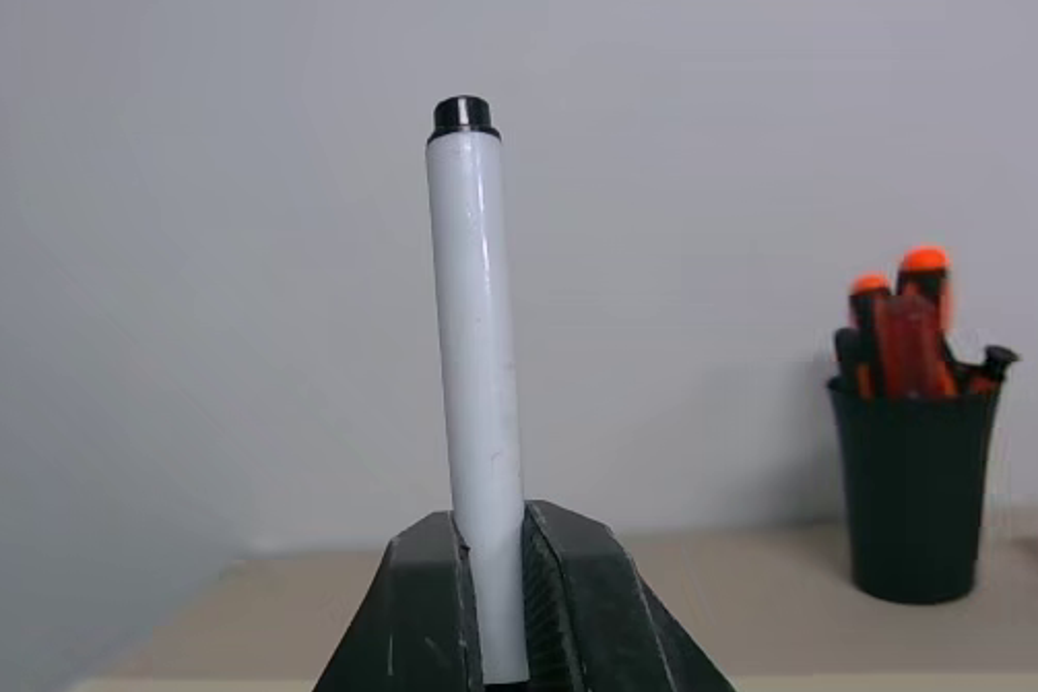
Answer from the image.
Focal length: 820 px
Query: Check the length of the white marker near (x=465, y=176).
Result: Approx. 6.9cm.
